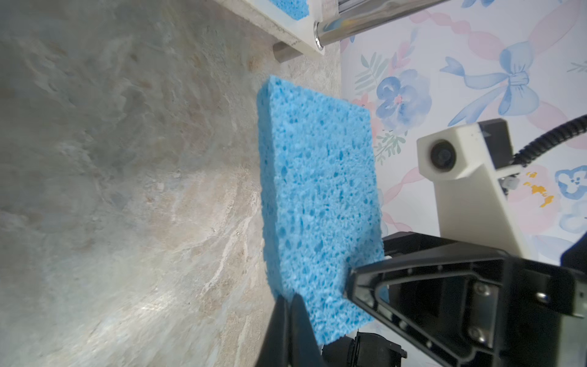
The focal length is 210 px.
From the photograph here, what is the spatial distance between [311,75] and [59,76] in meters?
0.36

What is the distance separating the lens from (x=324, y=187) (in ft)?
0.36

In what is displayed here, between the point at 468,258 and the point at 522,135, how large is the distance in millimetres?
560

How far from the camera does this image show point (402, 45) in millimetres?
550

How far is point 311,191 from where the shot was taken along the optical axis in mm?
104

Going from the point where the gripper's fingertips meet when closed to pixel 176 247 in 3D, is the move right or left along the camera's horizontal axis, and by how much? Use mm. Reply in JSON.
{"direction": "left", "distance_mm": 95}

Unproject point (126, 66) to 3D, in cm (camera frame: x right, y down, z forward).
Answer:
(-11.5, -8.1, 14.6)

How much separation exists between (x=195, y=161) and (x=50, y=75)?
0.10 metres

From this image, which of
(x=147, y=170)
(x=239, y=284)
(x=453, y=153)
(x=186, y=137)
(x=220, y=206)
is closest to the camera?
(x=453, y=153)

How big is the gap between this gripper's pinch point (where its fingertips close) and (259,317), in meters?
0.21

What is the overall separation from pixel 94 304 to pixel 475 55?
750 mm

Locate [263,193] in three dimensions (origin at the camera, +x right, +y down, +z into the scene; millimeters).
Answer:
(-13, 2, 101)

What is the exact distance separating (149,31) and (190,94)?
1.88 inches

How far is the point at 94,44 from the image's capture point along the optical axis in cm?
13.1

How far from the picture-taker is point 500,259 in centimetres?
10.8

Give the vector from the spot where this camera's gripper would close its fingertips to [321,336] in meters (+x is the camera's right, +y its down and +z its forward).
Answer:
(0.016, 0.015, 0.004)

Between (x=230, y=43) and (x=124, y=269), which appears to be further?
(x=230, y=43)

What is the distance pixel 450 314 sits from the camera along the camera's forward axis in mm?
115

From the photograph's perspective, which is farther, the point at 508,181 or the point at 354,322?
the point at 508,181

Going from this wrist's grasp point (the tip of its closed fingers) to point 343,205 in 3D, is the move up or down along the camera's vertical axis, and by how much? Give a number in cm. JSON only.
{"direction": "up", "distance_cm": 4.2}

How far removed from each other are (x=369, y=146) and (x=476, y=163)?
0.06 meters

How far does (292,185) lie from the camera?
98 millimetres

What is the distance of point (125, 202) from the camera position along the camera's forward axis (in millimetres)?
145

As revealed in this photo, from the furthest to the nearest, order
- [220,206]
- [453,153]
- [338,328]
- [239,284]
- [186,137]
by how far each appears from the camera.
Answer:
[239,284]
[220,206]
[186,137]
[453,153]
[338,328]

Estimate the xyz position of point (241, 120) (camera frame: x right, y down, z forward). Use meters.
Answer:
(-0.056, -0.075, 0.241)

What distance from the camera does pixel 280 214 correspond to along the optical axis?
9.3 cm

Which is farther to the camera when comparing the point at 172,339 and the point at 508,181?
the point at 172,339
